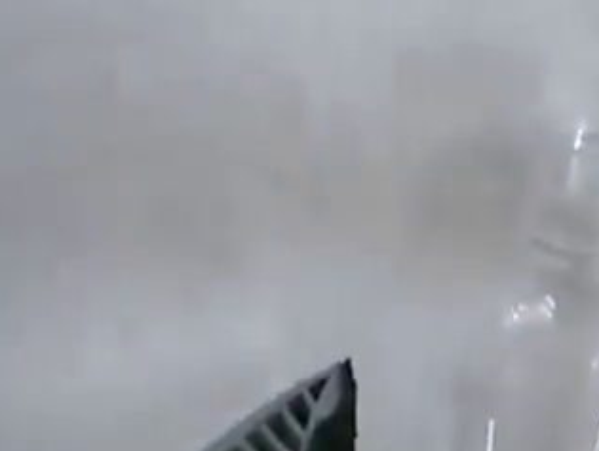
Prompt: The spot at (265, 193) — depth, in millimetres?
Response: ~151 mm

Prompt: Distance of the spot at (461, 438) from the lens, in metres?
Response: ~0.159 m

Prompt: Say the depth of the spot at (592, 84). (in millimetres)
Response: ~137 mm

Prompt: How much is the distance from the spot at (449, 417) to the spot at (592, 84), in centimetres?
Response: ~6.6 cm

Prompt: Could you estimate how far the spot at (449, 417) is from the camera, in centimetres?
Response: ~15.8 cm

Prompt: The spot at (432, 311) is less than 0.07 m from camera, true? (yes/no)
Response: no

